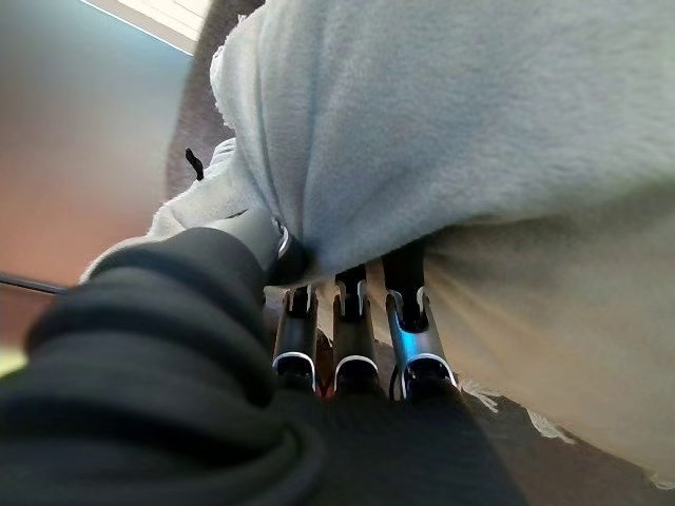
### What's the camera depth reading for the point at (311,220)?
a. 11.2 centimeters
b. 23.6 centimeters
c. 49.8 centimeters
a.

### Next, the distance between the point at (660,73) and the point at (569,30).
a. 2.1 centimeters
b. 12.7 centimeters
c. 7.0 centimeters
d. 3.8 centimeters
a.

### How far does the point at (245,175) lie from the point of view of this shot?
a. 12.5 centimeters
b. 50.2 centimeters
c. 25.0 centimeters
a.

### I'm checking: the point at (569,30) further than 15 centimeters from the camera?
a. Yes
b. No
b.

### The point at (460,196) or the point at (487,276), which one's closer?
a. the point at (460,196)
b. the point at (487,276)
a.

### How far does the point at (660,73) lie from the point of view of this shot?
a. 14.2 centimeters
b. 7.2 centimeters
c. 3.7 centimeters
b.

